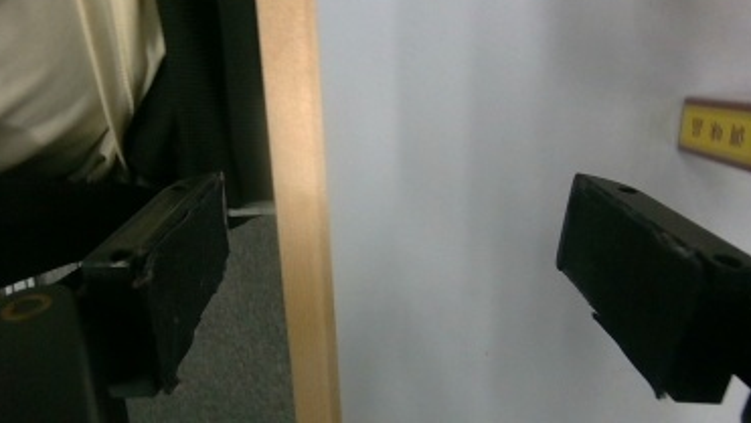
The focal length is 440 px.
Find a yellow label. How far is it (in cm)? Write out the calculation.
Location: (733, 134)
Edges: (728, 161), (734, 111)
Size in the image = √((734 − 728)² + (161 − 111)²) = 50 px
Real size ≈ 1.8 cm
Distance = focal length × real size ÷ size in the image = 440 × 1.8 ÷ 50 = 15.8 cm
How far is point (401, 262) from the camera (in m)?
0.222
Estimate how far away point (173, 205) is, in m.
0.082
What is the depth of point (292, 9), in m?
0.218
